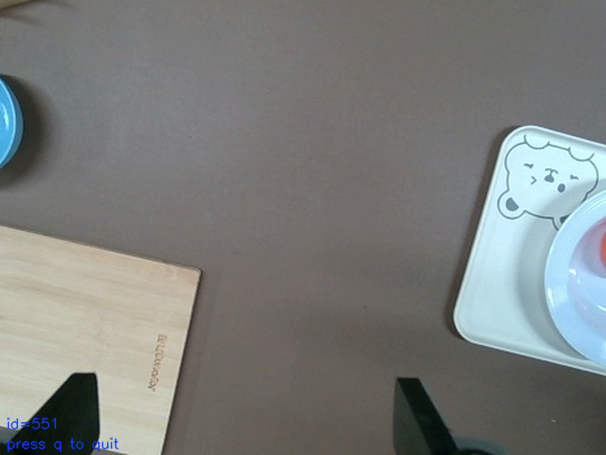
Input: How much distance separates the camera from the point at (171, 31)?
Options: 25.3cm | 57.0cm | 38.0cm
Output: 57.0cm
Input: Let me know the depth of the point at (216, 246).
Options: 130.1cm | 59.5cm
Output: 59.5cm
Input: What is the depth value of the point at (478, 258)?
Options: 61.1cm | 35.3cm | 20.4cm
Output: 61.1cm
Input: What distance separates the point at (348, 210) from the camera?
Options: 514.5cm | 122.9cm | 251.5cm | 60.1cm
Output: 60.1cm
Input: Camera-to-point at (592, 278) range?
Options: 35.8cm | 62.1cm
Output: 62.1cm
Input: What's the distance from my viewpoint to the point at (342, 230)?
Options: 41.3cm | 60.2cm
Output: 60.2cm
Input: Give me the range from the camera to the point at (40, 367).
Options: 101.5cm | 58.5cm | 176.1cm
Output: 58.5cm
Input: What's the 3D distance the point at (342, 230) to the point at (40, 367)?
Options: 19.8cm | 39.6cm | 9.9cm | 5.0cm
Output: 39.6cm
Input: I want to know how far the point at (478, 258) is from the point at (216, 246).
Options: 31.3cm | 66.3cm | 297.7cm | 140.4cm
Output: 31.3cm
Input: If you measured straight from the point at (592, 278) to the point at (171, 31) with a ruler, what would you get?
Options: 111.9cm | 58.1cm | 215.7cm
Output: 58.1cm
